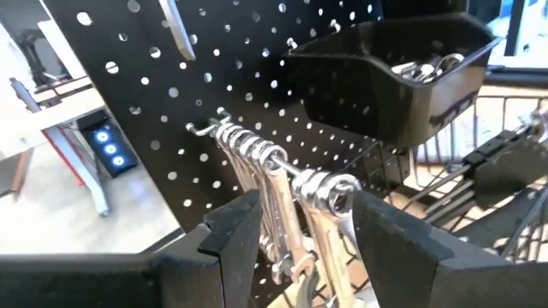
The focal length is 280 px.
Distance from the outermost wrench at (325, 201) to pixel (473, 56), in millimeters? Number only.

125

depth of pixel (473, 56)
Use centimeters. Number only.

15.5

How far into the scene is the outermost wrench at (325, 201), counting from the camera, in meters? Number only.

0.113

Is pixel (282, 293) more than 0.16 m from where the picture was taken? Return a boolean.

true

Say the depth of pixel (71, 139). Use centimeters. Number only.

211.7

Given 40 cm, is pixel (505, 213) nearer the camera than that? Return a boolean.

true

